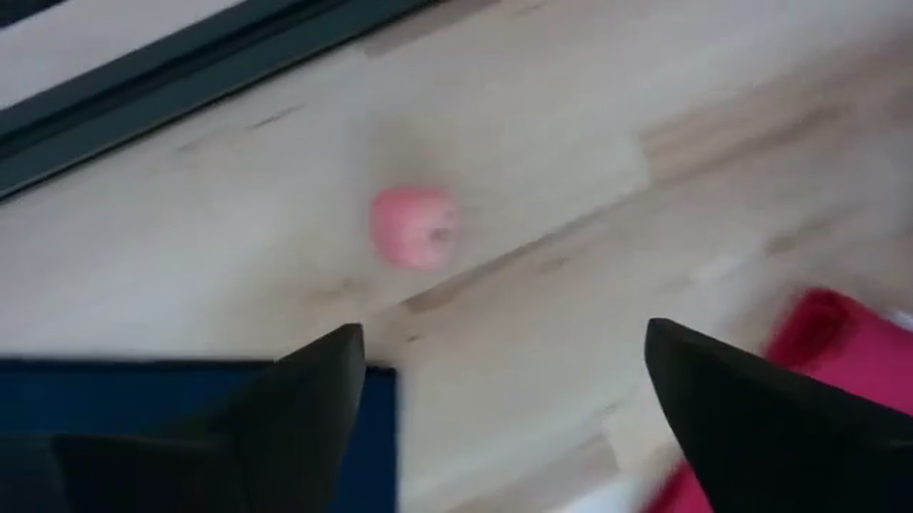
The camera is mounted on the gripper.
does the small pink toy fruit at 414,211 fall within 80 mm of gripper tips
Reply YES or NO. YES.
